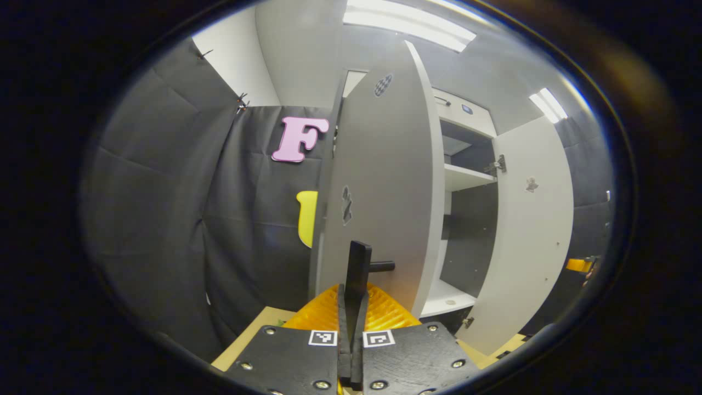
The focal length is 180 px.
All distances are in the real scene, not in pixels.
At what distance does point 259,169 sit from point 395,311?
616mm

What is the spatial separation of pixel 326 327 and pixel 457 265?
365mm

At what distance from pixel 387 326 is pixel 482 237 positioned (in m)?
0.305

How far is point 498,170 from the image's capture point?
23.2 cm

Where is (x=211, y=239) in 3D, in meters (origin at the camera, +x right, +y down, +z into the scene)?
(-0.535, 0.175, 0.509)

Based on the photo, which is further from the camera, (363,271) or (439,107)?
(439,107)

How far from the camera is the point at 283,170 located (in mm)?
561

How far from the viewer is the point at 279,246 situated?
1.793ft

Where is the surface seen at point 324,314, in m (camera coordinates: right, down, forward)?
(-0.015, 0.078, 0.084)

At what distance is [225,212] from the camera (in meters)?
0.526

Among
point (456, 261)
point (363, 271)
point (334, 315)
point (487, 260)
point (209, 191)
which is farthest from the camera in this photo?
point (209, 191)

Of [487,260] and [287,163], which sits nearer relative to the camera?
[487,260]

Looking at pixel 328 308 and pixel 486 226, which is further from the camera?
pixel 486 226

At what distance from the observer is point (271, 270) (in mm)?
537

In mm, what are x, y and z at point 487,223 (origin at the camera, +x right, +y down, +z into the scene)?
(261, 51, 254)

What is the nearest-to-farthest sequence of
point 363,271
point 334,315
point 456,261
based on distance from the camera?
point 334,315 → point 363,271 → point 456,261

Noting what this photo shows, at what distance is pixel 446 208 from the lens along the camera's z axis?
0.379 metres

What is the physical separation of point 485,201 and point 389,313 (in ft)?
1.022

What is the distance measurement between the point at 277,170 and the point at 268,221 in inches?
7.87

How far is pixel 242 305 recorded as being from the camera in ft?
1.660

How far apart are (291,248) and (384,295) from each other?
50.6 cm

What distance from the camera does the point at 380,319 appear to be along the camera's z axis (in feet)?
0.253

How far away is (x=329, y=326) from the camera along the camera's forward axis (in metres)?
0.070
